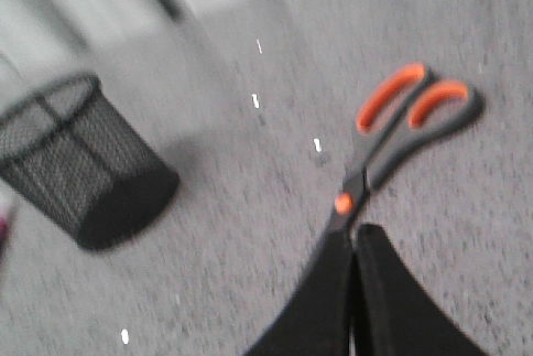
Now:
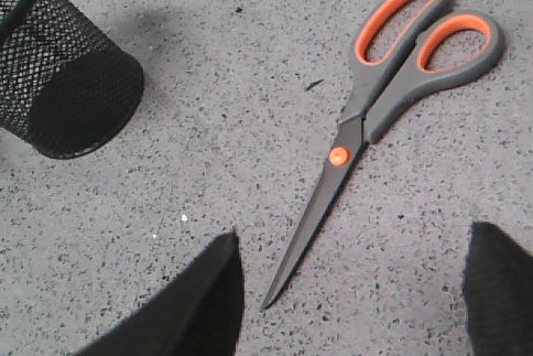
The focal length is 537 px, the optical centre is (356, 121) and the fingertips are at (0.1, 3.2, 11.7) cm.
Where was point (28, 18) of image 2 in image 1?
[83, 132]
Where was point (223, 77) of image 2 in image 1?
[245, 168]
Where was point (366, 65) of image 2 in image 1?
[365, 136]
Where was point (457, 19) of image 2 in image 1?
[439, 88]
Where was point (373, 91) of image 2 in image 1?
[371, 151]
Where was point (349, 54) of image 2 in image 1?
[352, 132]
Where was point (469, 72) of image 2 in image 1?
[452, 123]
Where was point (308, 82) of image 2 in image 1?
[319, 159]
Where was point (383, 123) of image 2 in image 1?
[381, 171]
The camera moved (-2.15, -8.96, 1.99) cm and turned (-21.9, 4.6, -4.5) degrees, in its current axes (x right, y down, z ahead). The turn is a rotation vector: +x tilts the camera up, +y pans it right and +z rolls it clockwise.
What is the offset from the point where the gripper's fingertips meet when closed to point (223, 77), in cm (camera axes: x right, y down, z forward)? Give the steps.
Match in image 1: (245, 168)
Lens distortion: small
Without the rotation = (245, 168) rotated by (21.9, -4.6, 4.5) degrees = (198, -55)
Shift in y = -55 - 77 = -132 px
Pixels from centre = -55 - 121 = -176 px
Depth = (focal length * move down - pixels from centre * move ahead) / shift = (537 * (-8.96) - (-176) * 1.99) / (-132) = (-4811.52 - (-350.24)) / (-132) = -4461.28 / (-132) = 33.8 cm
Right of the camera = (x - centre x) * depth / focal length = (223 - 356) * 33.8 / 537 = -8.4 cm
Down from the camera = (y - centre y) * depth / focal length = (77 - 121) * 33.8 / 537 = -2.8 cm
From the fingertips = (right, down, depth) - fingertips = (-8.4, -2.8, 33.8) - (0.1, 3.2, 11.7) = (-8.5, -6.0, 22.1) cm
Would closing now pinch that exact spot? no
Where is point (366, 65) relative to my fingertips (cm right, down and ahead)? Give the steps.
Match in image 1: (365, 136)
Lens distortion: small
Without the rotation = (365, 136) rotated by (21.9, -4.6, 4.5) degrees = (328, -79)
Shift in y = -79 - 65 = -144 px
Pixels from centre = -79 - 121 = -200 px
Depth = (focal length * move down - pixels from centre * move ahead) / shift = (537 * (-8.96) - (-200) * 1.99) / (-144) = (-4811.52 - (-398)) / (-144) = -4413.52 / (-144) = 30.6 cm
Right of the camera = (x - centre x) * depth / focal length = (366 - 356) * 30.6 / 537 = 0.6 cm
Down from the camera = (y - centre y) * depth / focal length = (65 - 121) * 30.6 / 537 = -3.2 cm
From the fingertips = (right, down, depth) - fingertips = (0.6, -3.2, 30.6) - (0.1, 3.2, 11.7) = (0.5, -6.4, 18.9) cm
Would closing now pinch that exact spot? no
